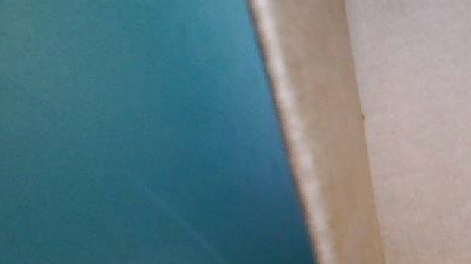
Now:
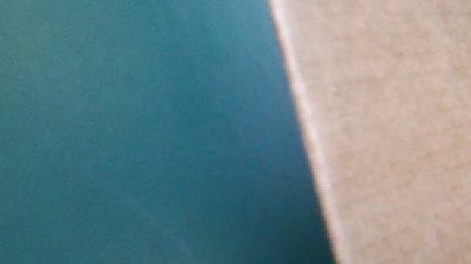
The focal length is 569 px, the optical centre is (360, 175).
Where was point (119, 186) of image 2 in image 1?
[129, 171]
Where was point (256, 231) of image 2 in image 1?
[246, 209]
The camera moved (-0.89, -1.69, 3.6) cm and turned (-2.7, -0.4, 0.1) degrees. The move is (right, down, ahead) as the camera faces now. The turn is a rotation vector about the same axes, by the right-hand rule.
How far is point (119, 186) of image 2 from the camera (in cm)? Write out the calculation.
Same point in image 1: (129, 171)
Lens distortion: small
Without the rotation = (129, 171) rotated by (2.7, 0.4, -0.1) degrees = (133, 145)
Shift in y = 145 - 186 = -41 px
Pixels from centre = 145 - 175 = -30 px
Depth = (focal length * move down - pixels from centre * move ahead) / shift = (569 * (-1.69) - (-30) * 3.6) / (-41) = (-961.61 - (-108)) / (-41) = -853.61 / (-41) = 20.8 cm
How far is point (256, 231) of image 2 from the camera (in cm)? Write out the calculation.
Same point in image 1: (246, 209)
Lens distortion: small
Without the rotation = (246, 209) rotated by (2.7, 0.4, -0.1) degrees = (250, 182)
Shift in y = 182 - 231 = -49 px
Pixels from centre = 182 - 175 = 7 px
Depth = (focal length * move down - pixels from centre * move ahead) / shift = (569 * (-1.69) - 7 * 3.6) / (-49) = (-961.61 - 25.2) / (-49) = -986.81 / (-49) = 20.1 cm
